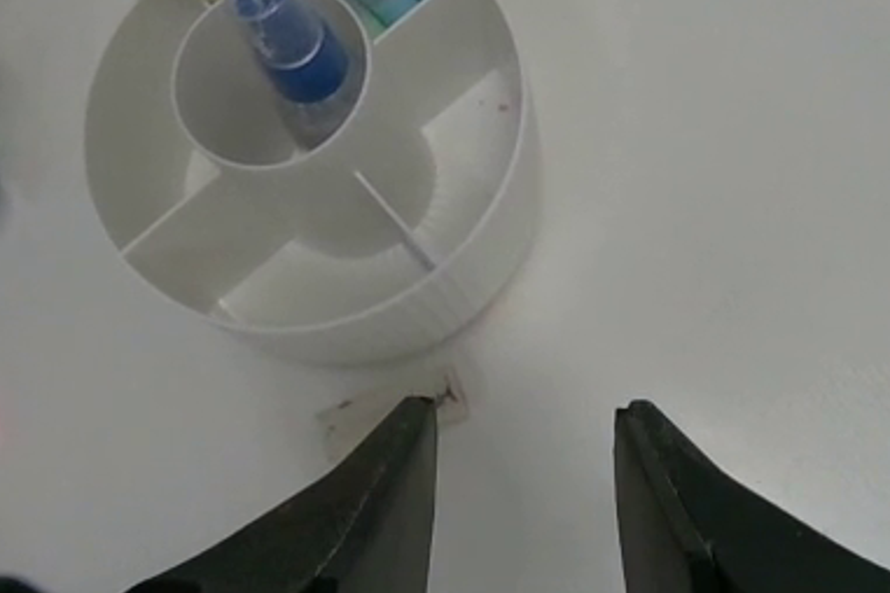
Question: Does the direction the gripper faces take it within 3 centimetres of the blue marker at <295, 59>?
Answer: no

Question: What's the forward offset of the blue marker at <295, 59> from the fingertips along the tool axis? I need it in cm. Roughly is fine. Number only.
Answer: 13

